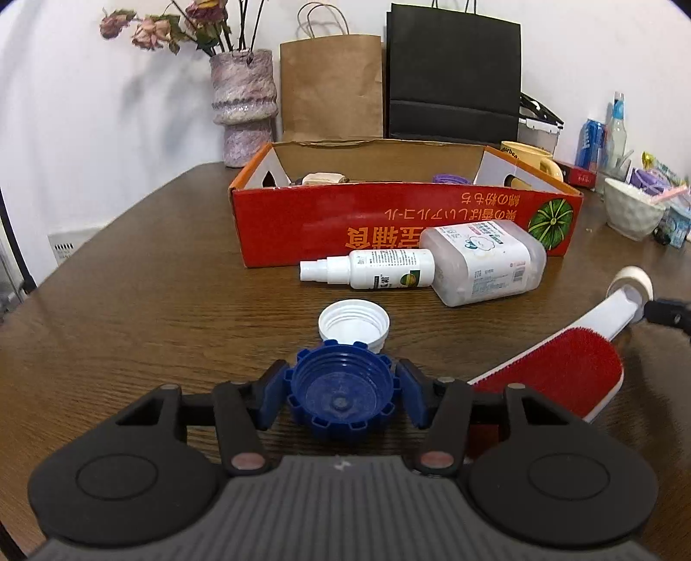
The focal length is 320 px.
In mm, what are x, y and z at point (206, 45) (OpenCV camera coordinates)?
(-255, -449, 429)

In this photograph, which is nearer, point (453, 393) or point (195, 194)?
point (453, 393)

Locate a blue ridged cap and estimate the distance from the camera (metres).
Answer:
(340, 398), 0.138 metres

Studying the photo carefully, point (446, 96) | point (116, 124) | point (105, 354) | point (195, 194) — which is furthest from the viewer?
point (116, 124)

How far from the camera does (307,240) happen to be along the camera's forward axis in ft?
0.818

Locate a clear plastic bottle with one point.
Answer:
[484,263]

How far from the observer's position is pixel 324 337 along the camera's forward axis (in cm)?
17.5

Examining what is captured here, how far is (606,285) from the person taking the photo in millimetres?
238

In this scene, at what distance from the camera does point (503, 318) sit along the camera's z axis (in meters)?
0.206

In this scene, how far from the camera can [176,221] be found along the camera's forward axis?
0.361m

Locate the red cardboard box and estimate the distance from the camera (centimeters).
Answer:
(388, 224), 24.5 centimeters

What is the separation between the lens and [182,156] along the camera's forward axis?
0.675m

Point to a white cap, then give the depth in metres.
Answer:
[354,324], 0.182 metres

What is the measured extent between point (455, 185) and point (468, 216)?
0.032 meters

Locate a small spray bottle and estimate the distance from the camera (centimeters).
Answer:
[375, 269], 21.8 centimeters

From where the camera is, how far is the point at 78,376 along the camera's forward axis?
0.516 ft

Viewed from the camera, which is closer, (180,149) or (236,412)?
(236,412)

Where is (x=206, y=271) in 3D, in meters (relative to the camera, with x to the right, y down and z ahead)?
(-0.119, -0.014, 0.260)

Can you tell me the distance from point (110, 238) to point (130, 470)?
1.320 feet

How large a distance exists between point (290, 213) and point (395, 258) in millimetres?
84

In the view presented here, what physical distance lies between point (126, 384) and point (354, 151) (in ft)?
1.279

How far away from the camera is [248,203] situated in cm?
22.5
